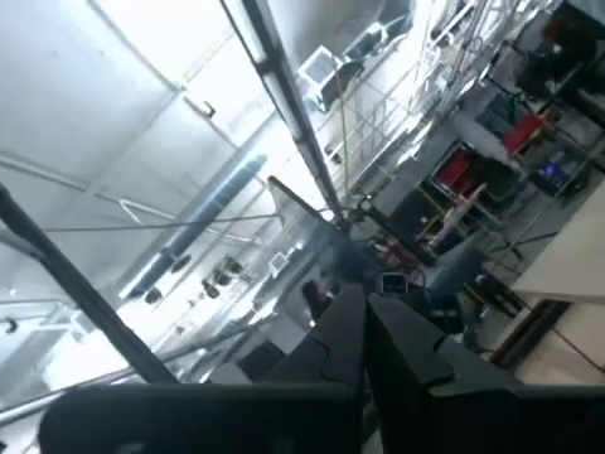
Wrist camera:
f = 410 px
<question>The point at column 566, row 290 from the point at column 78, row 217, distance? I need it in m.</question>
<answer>~2.67 meters</answer>
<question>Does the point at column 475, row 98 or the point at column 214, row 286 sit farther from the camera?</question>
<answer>The point at column 475, row 98</answer>
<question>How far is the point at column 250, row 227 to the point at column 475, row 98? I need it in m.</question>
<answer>~3.26 meters</answer>
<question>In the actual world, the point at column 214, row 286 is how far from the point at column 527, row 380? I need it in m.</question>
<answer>~3.59 meters</answer>
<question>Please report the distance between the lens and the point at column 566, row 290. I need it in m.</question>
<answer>~0.37 meters</answer>
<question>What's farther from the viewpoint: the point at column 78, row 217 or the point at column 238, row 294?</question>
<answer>The point at column 238, row 294</answer>
